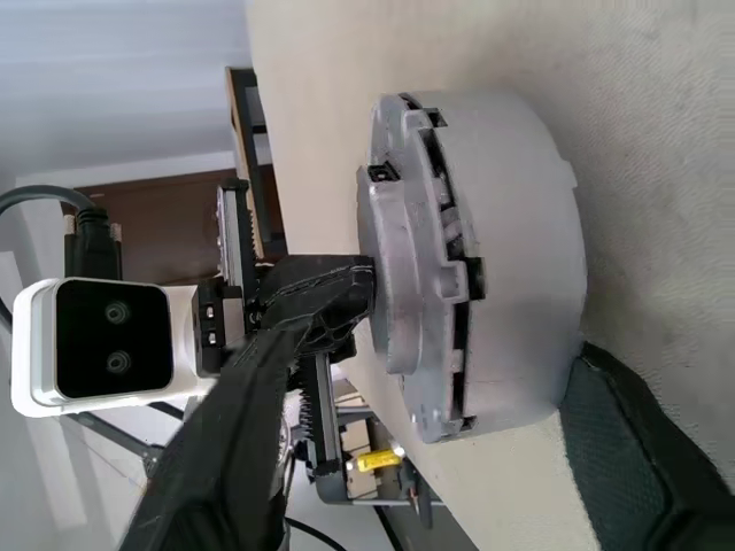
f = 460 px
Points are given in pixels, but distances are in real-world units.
Euclidean pixel 279,390–pixel 74,257:
13 cm
pixel 74,257 distance to camera:
17 cm
pixel 708,342 → pixel 543,294 length:
3 cm
farther item, pixel 543,294 vs pixel 62,327:
pixel 62,327
distance from camera to pixel 708,342:
8 cm
viewer distance to pixel 279,390:
9 cm
Euclidean pixel 462,433–pixel 62,327:
13 cm
pixel 462,433 depth value:
9 cm
